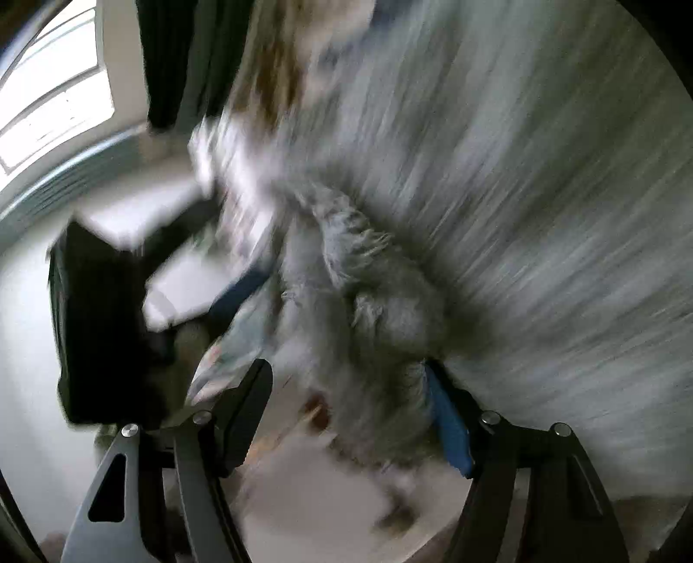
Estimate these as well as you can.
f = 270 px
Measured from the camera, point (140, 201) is 161.9 centimetres away.
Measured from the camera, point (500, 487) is 4.2 centimetres away.
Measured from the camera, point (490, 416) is 7.0 centimetres away.
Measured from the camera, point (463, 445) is 6.7 centimetres away.
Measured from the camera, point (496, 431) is 6.2 centimetres away.
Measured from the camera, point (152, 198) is 167.1 centimetres away.
